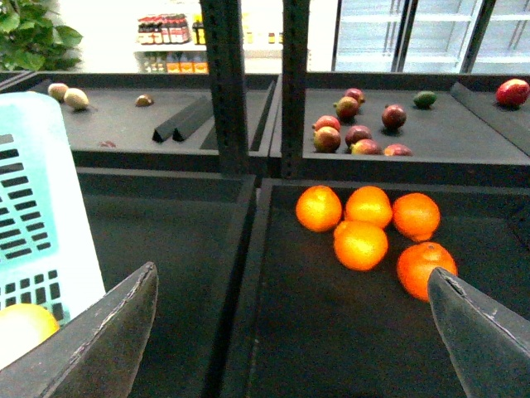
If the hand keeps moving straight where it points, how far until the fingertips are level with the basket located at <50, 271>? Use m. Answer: Approx. 0.210 m
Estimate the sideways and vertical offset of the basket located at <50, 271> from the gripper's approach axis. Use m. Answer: Left by 0.256 m, then down by 0.188 m
